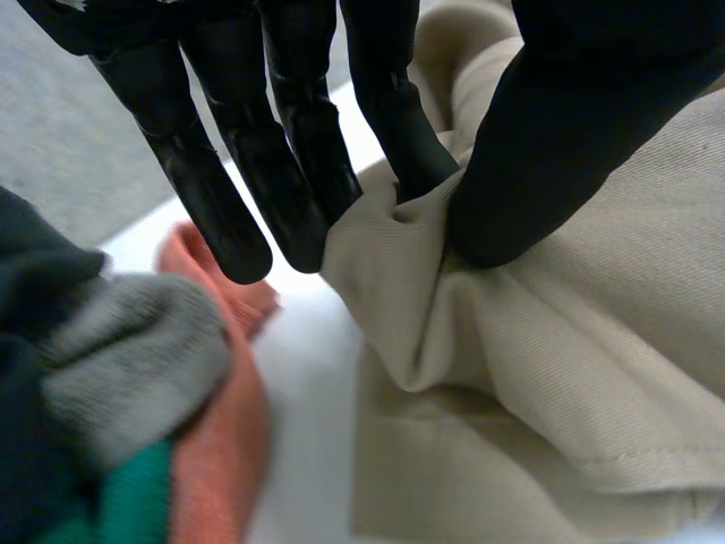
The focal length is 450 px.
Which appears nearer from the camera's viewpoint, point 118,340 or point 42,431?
point 42,431

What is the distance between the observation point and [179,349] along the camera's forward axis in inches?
7.43

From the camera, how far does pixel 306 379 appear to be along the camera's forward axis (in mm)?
196

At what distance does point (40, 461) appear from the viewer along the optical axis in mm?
131

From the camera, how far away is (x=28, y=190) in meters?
0.478

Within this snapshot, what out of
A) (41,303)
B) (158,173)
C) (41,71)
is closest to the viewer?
(41,303)

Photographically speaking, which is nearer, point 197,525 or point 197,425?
point 197,525

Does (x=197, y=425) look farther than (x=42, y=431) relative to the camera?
Yes

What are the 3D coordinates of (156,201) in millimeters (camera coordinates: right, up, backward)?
(-262, 95, -562)

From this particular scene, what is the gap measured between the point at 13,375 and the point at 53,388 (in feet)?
0.170

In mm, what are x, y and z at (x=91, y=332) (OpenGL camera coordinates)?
(-116, -24, -188)

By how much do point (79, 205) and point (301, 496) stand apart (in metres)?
0.497

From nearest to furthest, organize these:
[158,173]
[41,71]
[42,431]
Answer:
[42,431] → [41,71] → [158,173]

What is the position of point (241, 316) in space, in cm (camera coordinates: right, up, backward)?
(-6.1, -2.0, -22.2)

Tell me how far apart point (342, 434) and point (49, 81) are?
0.518 m

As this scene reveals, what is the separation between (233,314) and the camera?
0.221 metres

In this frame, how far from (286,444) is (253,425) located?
0.015 metres

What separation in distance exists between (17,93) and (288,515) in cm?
52.5

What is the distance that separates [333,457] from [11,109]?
51.6 centimetres

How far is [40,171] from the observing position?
48.1 cm

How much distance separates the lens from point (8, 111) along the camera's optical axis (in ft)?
1.488

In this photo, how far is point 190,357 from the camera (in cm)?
18.8

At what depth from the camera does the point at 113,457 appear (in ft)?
0.519
